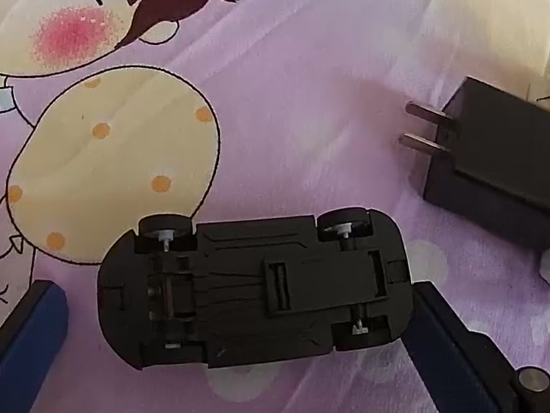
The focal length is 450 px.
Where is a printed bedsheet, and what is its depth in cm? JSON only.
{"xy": [157, 129], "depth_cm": 13.4}
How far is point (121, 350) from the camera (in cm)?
9.6
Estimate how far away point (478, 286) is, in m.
0.12
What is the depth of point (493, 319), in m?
0.12
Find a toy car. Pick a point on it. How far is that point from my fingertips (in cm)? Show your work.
Where the fingertips would meet: pixel (228, 282), depth ≈ 13.1 cm
Toy car: pixel (252, 291), depth ≈ 10.0 cm
Forward = object depth − fingertip depth = 10.0 − 13.1 = -3.1 cm
Right of the fingertips ≈ 0.5 cm
Down from the fingertips ≈ -0.6 cm
Straight-line distance = √(forward² + right² + down²) = √((-3.1)² + 0.5² + (-0.6)²) = 3.2 cm
